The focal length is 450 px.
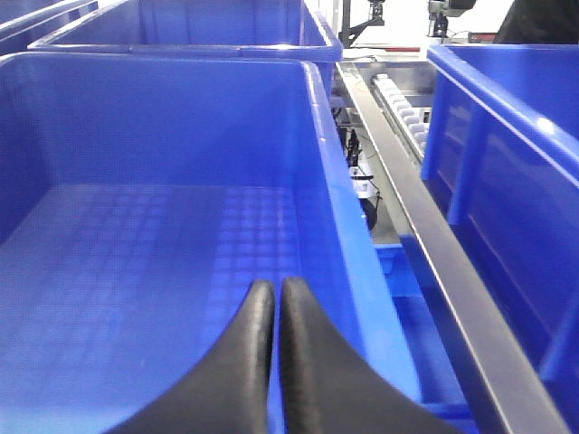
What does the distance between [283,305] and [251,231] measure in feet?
1.235

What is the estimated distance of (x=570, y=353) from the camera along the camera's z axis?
0.948 feet

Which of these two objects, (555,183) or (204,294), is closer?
(555,183)

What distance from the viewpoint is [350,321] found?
18.8 cm

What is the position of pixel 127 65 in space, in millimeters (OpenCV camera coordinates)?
(-162, -140, 476)

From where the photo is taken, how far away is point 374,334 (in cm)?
16.7

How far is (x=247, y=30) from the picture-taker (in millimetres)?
944

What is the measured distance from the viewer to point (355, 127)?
66.0 centimetres

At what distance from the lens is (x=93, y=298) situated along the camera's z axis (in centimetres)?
39.2

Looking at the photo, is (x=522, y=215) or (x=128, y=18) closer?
(x=522, y=215)

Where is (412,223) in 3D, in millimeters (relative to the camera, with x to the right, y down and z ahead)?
(128, 26, 432)

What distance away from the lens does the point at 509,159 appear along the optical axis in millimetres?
377

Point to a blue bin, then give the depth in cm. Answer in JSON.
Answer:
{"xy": [135, 244], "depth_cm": 46.0}

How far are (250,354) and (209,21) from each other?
0.953 meters

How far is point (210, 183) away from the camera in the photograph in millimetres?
553

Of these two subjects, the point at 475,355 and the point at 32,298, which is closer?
the point at 475,355

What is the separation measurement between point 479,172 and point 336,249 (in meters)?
0.268

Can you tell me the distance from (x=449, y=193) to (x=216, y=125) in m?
0.277
